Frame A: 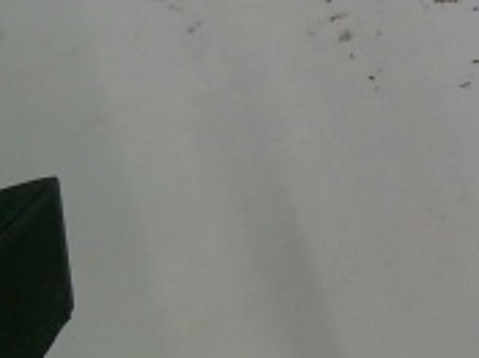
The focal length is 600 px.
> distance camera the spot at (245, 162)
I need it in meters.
0.253 m
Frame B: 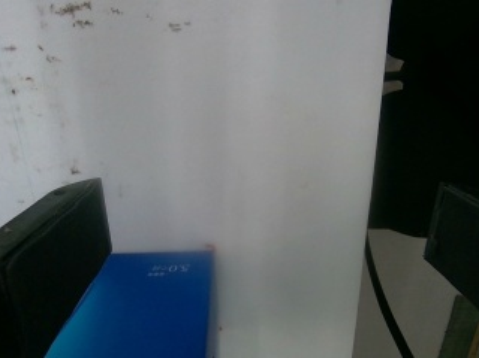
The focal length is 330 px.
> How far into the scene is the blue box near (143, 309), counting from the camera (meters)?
0.227 m
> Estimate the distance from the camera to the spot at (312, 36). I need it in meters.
0.248 m
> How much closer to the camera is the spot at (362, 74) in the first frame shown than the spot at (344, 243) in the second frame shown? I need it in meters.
0.050 m
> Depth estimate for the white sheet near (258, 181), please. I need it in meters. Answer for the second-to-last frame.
0.251 m
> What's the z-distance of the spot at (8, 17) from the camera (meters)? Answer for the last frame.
0.234 m
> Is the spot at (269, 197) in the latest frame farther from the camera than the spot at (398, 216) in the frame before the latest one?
yes
